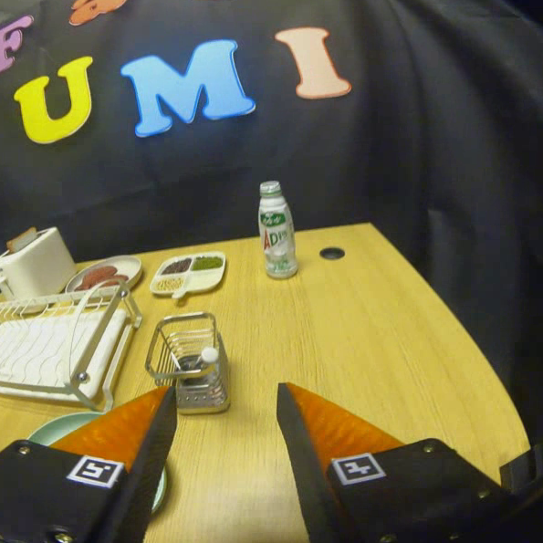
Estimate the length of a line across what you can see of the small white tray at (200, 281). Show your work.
True size ≈ 16.0 cm
Edge pixels: (152, 277), (225, 269)
Size in the image = √((225 - 152)² + (277 - 269)²) = 73 px
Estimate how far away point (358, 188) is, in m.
0.770
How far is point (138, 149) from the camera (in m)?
0.736
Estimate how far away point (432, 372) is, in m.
0.278
